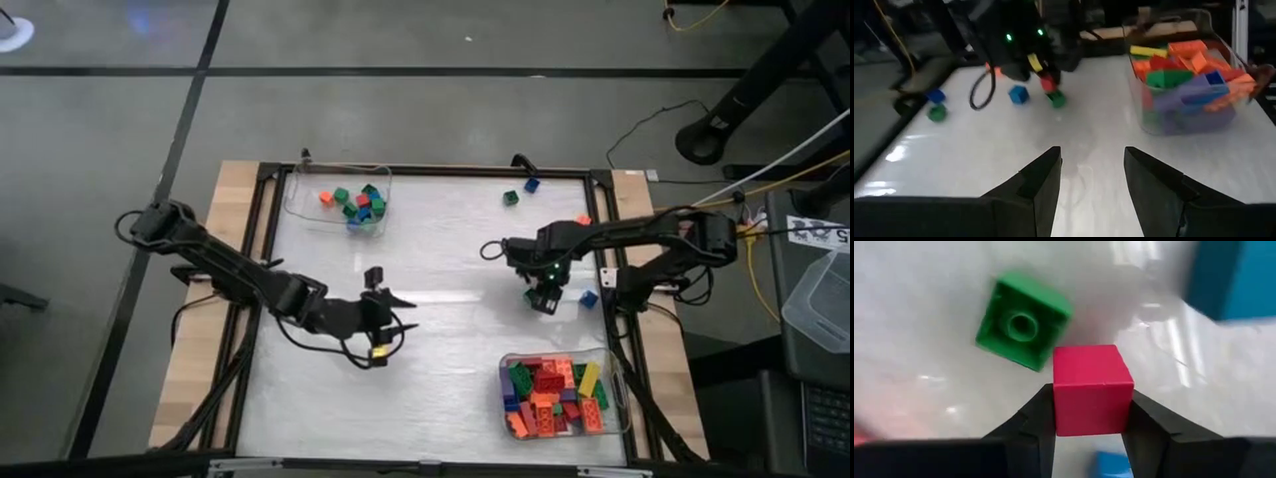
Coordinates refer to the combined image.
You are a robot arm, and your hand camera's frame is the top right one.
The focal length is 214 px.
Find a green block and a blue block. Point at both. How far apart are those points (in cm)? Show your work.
Green block: at (1057, 98), depth ≈ 44.2 cm
Blue block: at (1017, 93), depth ≈ 46.0 cm
Difference across the image ≈ 8.7 cm
Depth difference = 46.0 - 44.2 = 1.8 cm
Straight-line distance = sqrt(difference across the image^2 + depth difference^2) = sqrt(8.7^2 + 1.8^2) = 8.9 cm
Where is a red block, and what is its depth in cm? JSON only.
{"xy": [1046, 81], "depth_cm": 42.7}
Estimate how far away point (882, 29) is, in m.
2.375
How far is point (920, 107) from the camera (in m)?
0.533
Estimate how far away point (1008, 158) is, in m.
0.380
